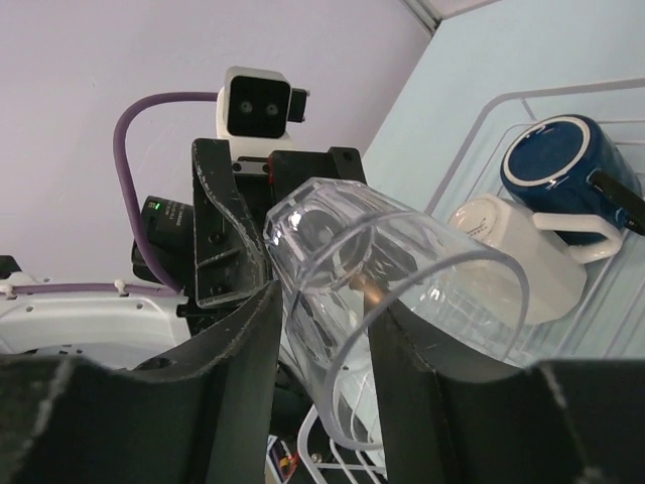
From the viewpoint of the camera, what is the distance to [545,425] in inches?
1.32

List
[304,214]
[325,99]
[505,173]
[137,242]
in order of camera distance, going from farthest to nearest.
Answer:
[325,99] > [505,173] > [137,242] > [304,214]

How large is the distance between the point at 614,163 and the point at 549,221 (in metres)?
0.071

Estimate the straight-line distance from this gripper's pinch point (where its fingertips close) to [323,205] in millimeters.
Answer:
32

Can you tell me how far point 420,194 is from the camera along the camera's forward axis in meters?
0.590

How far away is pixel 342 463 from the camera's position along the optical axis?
0.442 m

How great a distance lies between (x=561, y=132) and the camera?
0.323 metres

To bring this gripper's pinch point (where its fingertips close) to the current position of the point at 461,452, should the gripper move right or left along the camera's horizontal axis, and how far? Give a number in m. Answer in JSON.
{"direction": "right", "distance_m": 0.020}

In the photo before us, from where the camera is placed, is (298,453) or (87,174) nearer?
(298,453)

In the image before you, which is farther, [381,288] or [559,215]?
[559,215]

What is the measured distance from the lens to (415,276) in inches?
4.32

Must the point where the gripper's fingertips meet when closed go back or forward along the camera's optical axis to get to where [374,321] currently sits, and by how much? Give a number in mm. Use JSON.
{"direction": "back", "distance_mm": 32}

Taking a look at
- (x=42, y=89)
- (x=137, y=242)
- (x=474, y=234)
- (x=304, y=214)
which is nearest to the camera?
(x=304, y=214)

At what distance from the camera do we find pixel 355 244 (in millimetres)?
127

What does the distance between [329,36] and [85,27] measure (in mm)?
418

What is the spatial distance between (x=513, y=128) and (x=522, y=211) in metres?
0.254

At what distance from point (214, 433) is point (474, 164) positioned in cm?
53.2

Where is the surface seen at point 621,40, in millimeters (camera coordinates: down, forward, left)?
(-231, 443, -334)

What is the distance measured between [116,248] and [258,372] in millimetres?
700

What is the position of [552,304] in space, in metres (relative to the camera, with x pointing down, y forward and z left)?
(0.049, 0.324, -0.187)

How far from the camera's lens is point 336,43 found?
0.776 m

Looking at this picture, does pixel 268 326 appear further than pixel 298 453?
No

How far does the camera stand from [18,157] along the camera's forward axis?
0.606 m

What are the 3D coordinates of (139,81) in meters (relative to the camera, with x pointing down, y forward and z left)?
(-0.271, 0.647, 0.311)

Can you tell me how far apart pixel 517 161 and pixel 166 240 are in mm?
299

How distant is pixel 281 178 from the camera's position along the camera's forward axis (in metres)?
0.255

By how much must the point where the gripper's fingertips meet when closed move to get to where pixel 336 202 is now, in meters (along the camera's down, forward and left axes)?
(-0.033, 0.001, -0.005)
